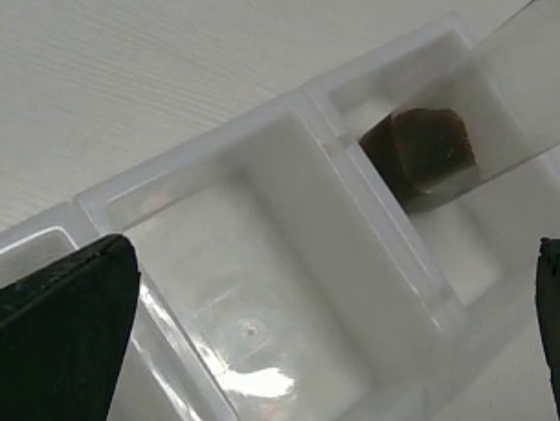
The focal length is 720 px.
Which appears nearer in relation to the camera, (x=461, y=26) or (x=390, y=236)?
(x=390, y=236)

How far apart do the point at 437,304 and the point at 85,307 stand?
24.0cm

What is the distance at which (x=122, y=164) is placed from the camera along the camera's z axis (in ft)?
1.279

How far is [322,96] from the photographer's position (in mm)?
352

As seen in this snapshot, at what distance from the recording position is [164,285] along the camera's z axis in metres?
0.377

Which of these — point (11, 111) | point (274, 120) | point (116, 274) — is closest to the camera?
point (116, 274)

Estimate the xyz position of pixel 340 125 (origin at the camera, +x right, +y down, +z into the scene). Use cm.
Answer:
(3.0, -4.1, 35.1)

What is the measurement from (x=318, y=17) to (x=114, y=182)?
0.218 metres

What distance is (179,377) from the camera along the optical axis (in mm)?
291

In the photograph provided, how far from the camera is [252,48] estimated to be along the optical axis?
0.440 metres

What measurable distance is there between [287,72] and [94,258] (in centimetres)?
32.7

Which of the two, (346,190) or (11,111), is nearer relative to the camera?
(346,190)

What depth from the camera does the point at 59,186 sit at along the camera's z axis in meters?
0.375

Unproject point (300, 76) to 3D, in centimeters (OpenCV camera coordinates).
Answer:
(1.3, -8.4, 44.7)

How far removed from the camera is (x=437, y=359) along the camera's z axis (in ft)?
1.158

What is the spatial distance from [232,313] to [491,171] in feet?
0.508

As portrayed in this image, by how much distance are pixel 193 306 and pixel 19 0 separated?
7.40 inches

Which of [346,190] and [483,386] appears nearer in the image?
[346,190]

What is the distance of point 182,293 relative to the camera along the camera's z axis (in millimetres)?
379

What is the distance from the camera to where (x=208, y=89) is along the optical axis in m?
0.421

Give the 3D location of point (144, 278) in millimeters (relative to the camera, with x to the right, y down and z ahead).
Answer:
(-53, 27, 296)

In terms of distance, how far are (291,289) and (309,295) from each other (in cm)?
1.1

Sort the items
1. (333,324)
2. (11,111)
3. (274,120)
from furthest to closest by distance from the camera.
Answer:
(333,324), (11,111), (274,120)
